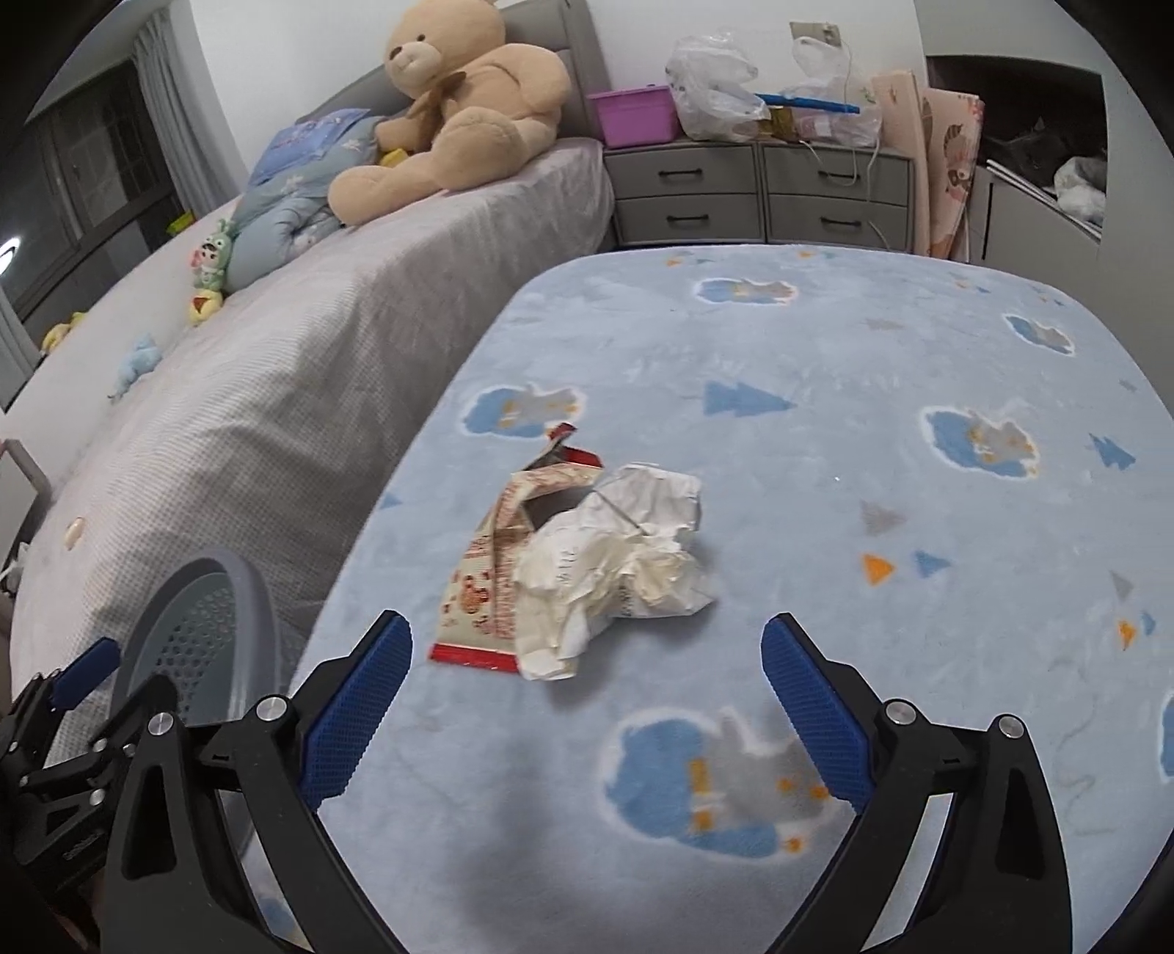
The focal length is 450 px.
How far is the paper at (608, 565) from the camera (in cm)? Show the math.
Actual size ≈ 7.8 cm
Endpoints: (514, 614), (699, 519)
Size in pixels = √((699 − 514)² + (614 − 519)²) = 208 px
Depth = focal length × actual size ÷ size in pixels = 450 × 7.8 ÷ 208 = 16.9 cm
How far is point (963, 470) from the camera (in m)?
0.18
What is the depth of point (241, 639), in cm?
18.5
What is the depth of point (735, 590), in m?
0.18
